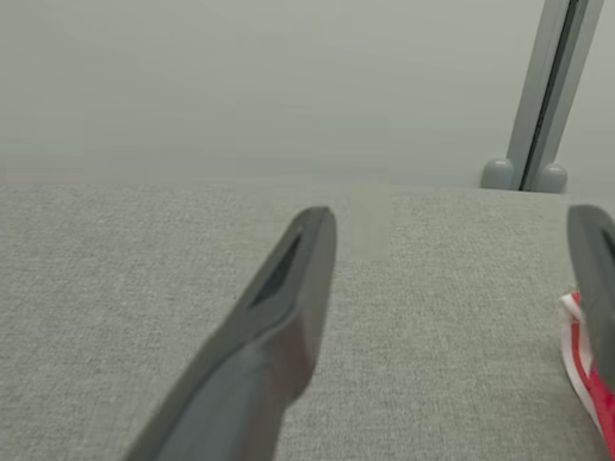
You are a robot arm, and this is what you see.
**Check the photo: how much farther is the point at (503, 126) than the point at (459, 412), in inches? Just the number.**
17.9

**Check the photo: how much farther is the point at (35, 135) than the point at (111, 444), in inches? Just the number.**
20.3

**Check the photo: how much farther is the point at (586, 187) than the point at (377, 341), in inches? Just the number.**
18.0

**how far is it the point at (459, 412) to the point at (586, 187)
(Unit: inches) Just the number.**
23.2

